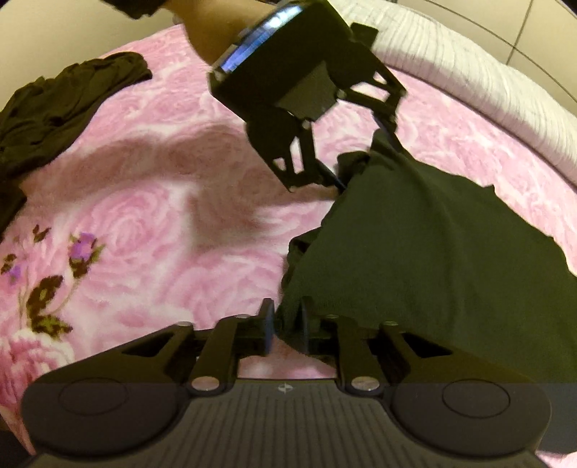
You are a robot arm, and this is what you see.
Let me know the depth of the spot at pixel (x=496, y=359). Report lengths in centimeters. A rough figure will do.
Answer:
~17 cm.
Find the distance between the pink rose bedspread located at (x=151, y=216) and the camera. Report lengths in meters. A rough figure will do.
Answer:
~0.24 m.
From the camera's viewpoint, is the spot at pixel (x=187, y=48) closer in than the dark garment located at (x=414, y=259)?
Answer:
Nope.
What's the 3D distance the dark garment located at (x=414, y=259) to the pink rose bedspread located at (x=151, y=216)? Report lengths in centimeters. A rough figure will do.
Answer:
~25 cm.
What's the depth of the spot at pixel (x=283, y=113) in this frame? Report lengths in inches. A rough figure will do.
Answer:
~8 in.
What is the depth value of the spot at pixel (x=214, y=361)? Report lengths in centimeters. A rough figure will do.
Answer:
~6 cm.
